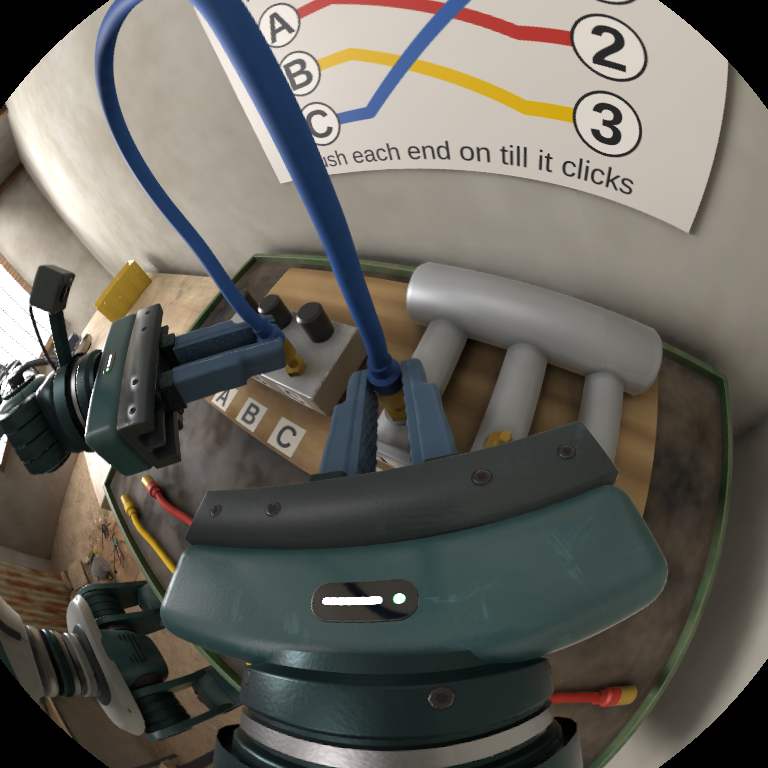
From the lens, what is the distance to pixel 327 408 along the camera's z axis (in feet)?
0.715

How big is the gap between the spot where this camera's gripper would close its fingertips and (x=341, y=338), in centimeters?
8.1

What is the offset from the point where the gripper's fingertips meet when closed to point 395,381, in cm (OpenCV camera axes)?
(0.3, 0.1, -1.7)

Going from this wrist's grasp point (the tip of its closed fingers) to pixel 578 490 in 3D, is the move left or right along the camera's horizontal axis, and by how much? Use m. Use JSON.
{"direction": "right", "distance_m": 0.036}

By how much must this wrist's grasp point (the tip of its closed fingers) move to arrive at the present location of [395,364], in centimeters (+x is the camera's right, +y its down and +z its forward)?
(0.3, -0.8, -1.5)

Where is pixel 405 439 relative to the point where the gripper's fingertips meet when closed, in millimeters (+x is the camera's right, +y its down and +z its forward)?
(11, 36, 20)

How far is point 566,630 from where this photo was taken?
0.081 ft

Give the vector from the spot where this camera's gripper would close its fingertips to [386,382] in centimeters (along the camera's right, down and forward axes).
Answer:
(-0.2, 0.1, -1.8)

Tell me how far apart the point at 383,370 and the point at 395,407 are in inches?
1.33

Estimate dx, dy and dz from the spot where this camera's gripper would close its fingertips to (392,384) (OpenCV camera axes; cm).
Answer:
(0.1, 0.2, -1.7)

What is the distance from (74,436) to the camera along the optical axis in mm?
98

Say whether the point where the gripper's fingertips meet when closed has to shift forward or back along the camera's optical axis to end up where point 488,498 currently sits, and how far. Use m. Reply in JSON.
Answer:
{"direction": "back", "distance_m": 0.101}

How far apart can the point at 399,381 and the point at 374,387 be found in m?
0.013

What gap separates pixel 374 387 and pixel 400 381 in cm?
1.3

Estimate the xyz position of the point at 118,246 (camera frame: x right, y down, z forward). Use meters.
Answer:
(-1.321, -0.684, 0.852)

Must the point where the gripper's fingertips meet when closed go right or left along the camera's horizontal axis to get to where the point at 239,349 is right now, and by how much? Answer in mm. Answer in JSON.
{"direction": "left", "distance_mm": 92}

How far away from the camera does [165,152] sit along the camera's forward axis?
10.34 inches

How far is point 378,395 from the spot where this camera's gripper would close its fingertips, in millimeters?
11

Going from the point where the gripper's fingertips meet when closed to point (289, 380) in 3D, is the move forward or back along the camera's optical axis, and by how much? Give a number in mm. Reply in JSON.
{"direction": "forward", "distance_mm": 57}

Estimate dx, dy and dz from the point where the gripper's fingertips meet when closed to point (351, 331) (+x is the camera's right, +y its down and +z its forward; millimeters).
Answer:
(-28, -39, 66)
